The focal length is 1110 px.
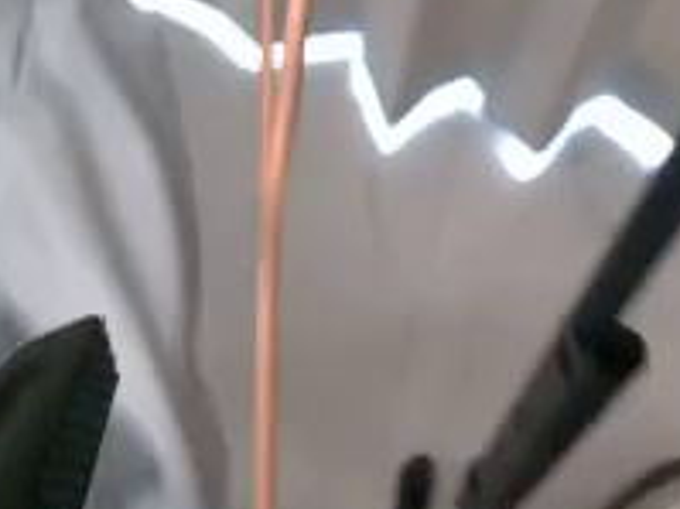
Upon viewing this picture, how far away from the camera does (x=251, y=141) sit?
4.477 feet

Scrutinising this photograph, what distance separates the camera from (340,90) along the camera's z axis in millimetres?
1411

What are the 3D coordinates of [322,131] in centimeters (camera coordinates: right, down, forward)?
(-1.8, -14.7, 138.1)

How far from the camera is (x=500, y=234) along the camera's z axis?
134.0cm

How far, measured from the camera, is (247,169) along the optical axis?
1347 mm

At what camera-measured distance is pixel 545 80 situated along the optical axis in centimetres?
128.7

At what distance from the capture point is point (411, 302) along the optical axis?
1283mm

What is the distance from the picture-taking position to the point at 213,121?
4.507 feet

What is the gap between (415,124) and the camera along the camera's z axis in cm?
139.3

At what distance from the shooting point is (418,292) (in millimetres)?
1291
